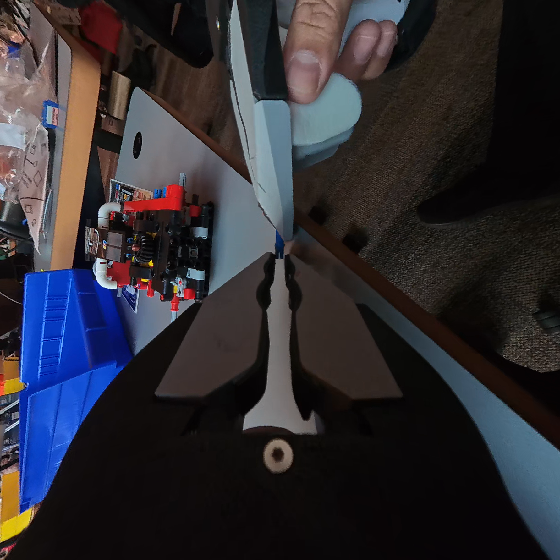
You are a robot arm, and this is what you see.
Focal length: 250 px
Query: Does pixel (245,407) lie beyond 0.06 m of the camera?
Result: yep
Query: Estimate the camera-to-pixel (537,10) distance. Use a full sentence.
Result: The distance from the camera to pixel (537,10) is 0.270 m.
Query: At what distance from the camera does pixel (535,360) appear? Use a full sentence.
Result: From the viewpoint of this photo, pixel (535,360) is 0.570 m away.
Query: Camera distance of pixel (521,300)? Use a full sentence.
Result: Pixel (521,300) has a depth from the camera of 0.586 m.
